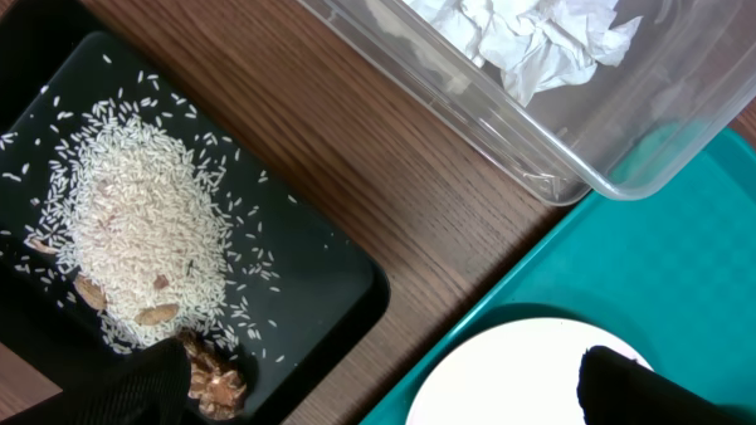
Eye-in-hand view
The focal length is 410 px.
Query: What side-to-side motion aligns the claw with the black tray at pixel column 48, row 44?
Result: 20.9 cm left
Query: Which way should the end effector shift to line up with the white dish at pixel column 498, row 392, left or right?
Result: right
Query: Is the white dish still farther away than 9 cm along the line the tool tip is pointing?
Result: yep
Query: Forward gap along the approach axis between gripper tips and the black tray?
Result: ~20.1 cm
